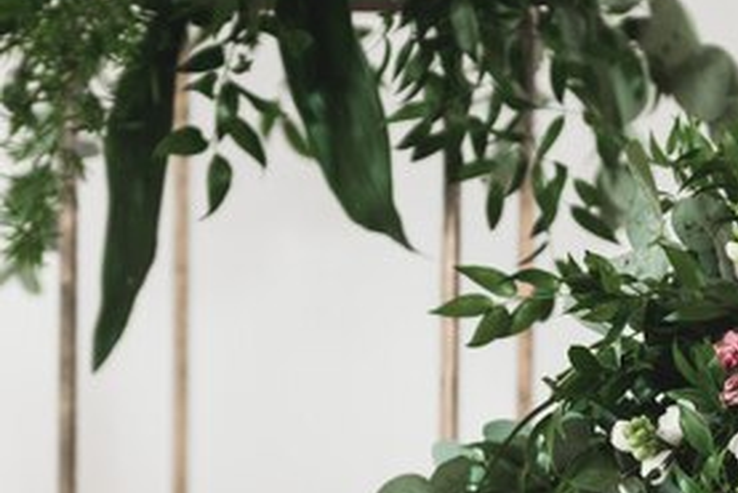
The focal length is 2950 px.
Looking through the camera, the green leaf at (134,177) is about 223.7 cm away.
